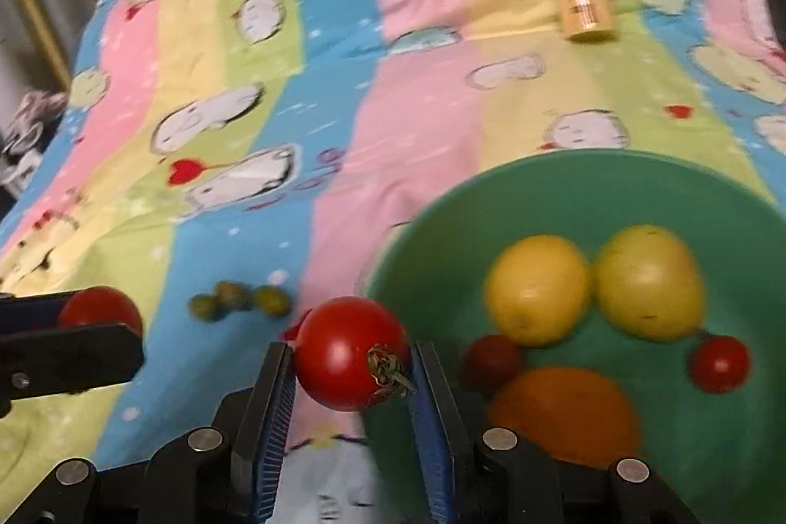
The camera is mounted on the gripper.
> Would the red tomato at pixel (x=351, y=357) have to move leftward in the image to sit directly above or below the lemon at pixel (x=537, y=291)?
no
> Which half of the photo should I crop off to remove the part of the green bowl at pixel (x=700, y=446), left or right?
right
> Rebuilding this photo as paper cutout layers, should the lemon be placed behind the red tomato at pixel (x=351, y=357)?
yes
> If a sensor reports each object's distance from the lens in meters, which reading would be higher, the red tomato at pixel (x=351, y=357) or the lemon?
the lemon
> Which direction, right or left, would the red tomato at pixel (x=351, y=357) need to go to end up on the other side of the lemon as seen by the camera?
right
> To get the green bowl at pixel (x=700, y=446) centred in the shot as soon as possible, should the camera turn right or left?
right
